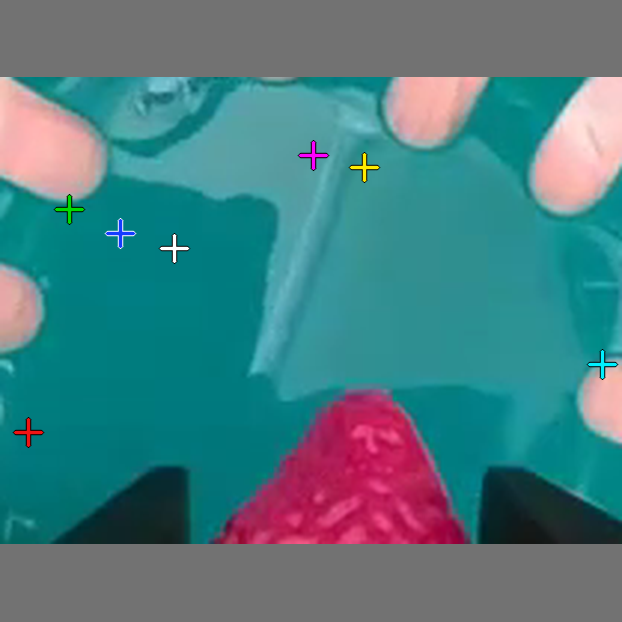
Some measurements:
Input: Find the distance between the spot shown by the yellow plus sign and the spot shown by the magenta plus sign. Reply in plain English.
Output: 0.3 inches
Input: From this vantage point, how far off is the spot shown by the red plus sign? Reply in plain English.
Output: Maybe 5.8 inches.
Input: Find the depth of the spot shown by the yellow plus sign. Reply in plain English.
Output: The camera is 6.1 inches from the spot shown by the yellow plus sign.
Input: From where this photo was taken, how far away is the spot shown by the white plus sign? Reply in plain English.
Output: 6.0 inches, roughly.
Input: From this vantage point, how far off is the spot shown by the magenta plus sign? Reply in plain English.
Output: About 6.1 inches from the camera.
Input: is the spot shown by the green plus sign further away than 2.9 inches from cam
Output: yes
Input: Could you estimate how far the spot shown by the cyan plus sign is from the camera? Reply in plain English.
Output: Estimated at 6.3 inches.
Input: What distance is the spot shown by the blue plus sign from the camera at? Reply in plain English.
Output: The spot shown by the blue plus sign sits about 5.9 inches away.
